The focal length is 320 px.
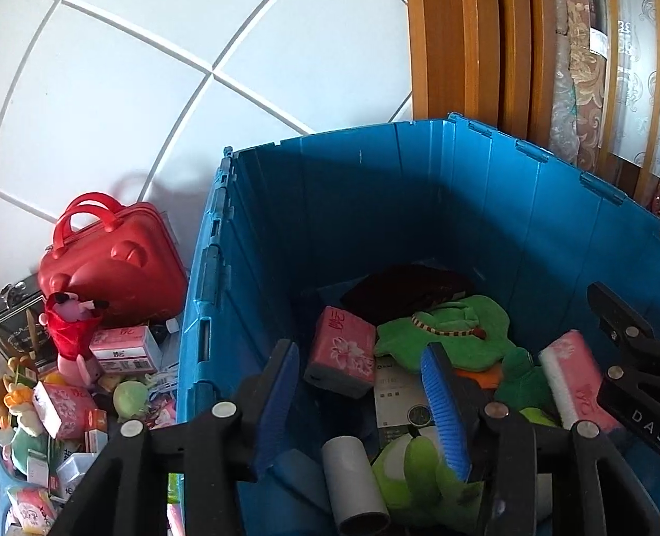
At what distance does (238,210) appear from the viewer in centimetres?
33.3

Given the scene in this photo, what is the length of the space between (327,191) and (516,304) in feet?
1.16

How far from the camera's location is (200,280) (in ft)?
0.63

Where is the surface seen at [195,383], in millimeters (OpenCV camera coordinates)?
(-61, 51, 128)

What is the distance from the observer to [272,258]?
0.48 meters

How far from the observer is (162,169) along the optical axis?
577 millimetres

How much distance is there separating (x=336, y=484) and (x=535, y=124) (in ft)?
3.22

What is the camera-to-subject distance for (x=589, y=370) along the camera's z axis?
0.598 ft

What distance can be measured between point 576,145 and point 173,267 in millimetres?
1166

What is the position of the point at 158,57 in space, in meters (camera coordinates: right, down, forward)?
(-0.338, -0.396, 0.452)

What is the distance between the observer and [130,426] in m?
0.07

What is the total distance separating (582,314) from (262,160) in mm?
500

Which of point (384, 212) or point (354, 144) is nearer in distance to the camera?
point (354, 144)

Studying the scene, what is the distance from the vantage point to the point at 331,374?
392 millimetres

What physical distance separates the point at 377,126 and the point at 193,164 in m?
0.38

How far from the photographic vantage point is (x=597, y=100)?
69.4 cm

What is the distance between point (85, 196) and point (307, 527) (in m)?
0.61

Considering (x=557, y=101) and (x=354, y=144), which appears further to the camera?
(x=557, y=101)

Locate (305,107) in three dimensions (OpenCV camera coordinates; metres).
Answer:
(-0.058, -0.343, 0.631)

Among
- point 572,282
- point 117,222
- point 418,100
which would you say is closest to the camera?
point 572,282

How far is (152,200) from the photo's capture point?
60.0 centimetres

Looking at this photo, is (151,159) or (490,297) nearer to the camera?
(490,297)

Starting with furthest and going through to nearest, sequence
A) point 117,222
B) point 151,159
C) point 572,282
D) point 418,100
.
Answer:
point 418,100 → point 151,159 → point 117,222 → point 572,282
